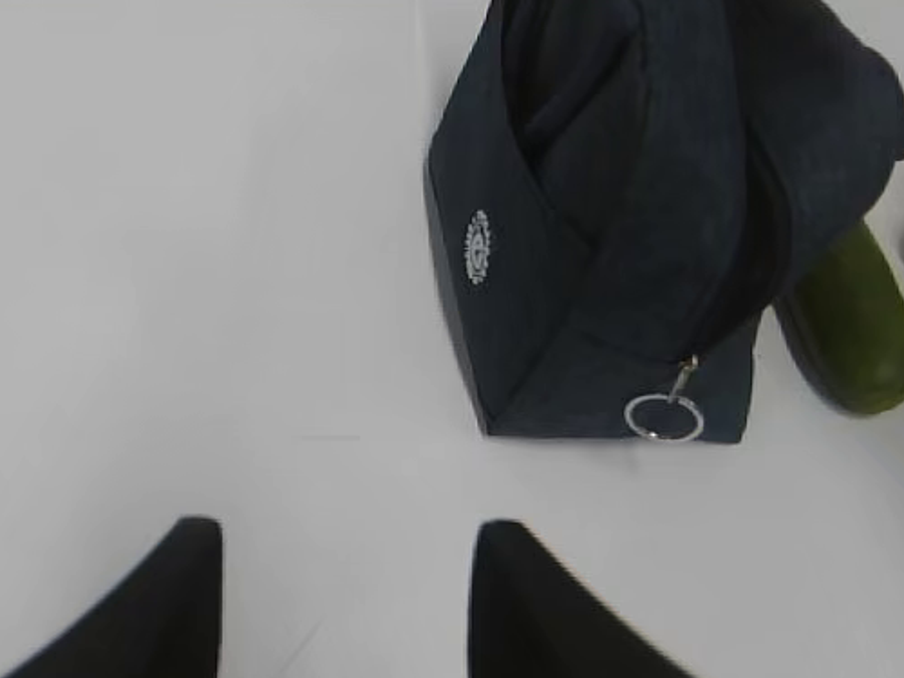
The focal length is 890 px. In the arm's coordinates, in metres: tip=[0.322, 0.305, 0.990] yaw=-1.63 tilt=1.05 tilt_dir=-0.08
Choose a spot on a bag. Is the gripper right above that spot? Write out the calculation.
Bag: pixel (622, 192)
Where the gripper would land: below the picture
Offset right in the picture ≈ 0.099 m
Offset up in the picture ≈ 0.180 m
Picture right, in the arm's axes = (cos(yaw), sin(yaw)) = (cos(-1.63), sin(-1.63)) = (-0.059, -0.998)
Picture up, in the arm's axes = (-sin(yaw), cos(yaw)) = (0.998, -0.059)
Move = offset right × picture right + offset up × picture up = 0.099 × (-0.059, -0.998) + 0.180 × (0.998, -0.059) = (0.174, -0.109) m
Target = tip + move = (0.322, 0.305) + (0.174, -0.109) = (0.496, 0.196) m
Length of the move = √(0.174² + (-0.109)²) = 0.205 m
Lined up (within 0.02 m)? 0.205 ≥ 0.02, so no
